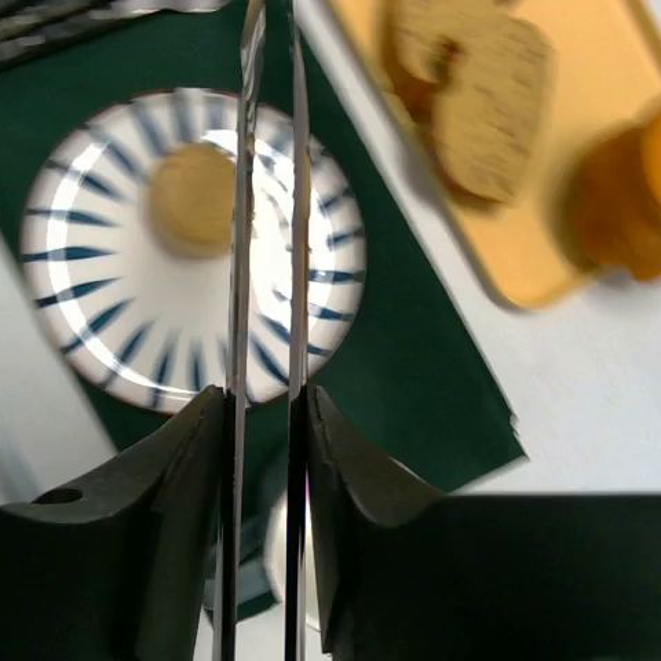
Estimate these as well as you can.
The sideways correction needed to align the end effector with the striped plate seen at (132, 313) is 9.0 cm left.
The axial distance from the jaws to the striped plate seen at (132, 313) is 13.9 cm.
